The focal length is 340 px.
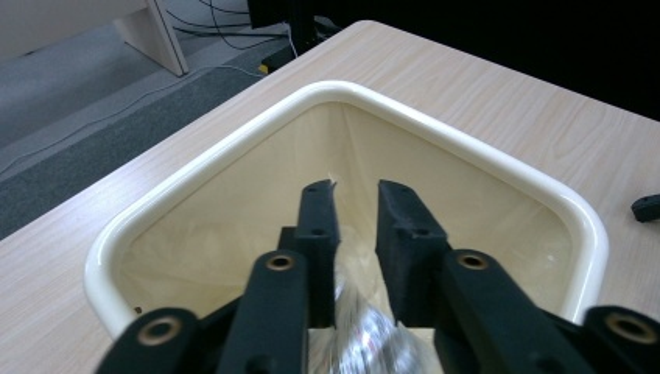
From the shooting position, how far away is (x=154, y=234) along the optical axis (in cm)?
14.6

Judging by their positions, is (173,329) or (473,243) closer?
(173,329)

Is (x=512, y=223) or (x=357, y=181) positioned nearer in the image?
(x=512, y=223)

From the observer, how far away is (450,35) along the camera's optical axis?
37.57 inches

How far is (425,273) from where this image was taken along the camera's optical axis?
8.0 cm

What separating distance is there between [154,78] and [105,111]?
0.911 ft

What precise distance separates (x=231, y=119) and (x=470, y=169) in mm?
310

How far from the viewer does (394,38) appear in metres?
0.506

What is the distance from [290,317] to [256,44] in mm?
1928

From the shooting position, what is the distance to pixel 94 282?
0.378ft

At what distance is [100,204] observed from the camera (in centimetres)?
32.9

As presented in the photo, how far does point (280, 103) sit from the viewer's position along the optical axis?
0.176 meters

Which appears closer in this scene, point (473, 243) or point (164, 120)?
point (473, 243)

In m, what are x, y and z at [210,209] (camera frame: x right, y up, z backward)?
(-0.059, -0.011, -0.167)

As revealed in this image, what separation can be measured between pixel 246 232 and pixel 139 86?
66.37 inches

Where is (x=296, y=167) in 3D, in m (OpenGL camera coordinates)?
(-0.020, 0.012, -0.206)

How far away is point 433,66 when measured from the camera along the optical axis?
45.8 centimetres
